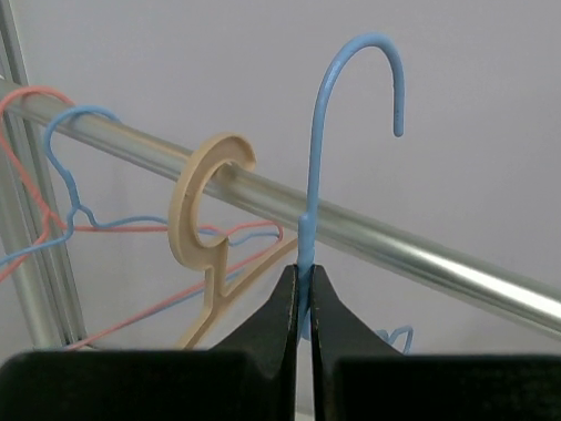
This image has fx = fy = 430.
**Question:** How far from the camera would you say pixel 152,246 is, in cm? Round it.
**Answer:** 65 centimeters

**Question:** What's the camera depth reading for pixel 286,93, in cm? Round it.
**Answer:** 47 centimeters

**Question:** Find the distance between pixel 31,266 and the camera. (in cm) Round it.
**Answer:** 44 centimeters

**Question:** dist pixel 332,309 to pixel 286,93, in cm? Round it.
**Answer:** 40 centimeters

**Question:** Estimate how far from the lens pixel 457,100 is. (in cm) Round it.
**Answer:** 42 centimeters

**Question:** What distance is there between pixel 31,266 and pixel 386,325, in cm? Round it.
**Answer:** 43 centimeters

**Question:** Guess how far pixel 386,325 is from the lens. (in cm) Round it.
**Answer:** 59 centimeters

**Question:** which one closer to camera, pixel 332,309 or pixel 118,170?
**Answer:** pixel 332,309

